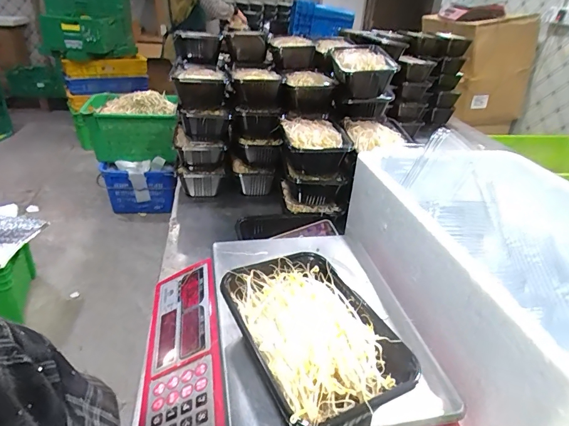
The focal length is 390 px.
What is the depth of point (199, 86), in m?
0.85
